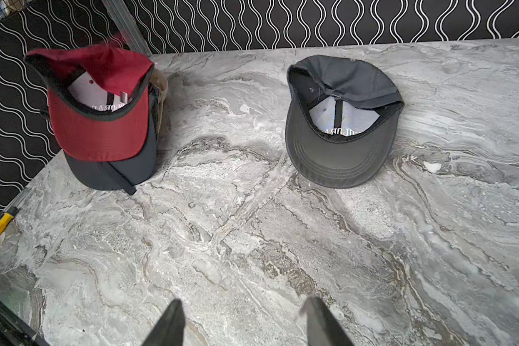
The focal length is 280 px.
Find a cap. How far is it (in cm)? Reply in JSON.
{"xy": [347, 102], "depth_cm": 50.5}
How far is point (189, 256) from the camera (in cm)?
42.0
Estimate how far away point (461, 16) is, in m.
0.548
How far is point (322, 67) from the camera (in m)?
0.532
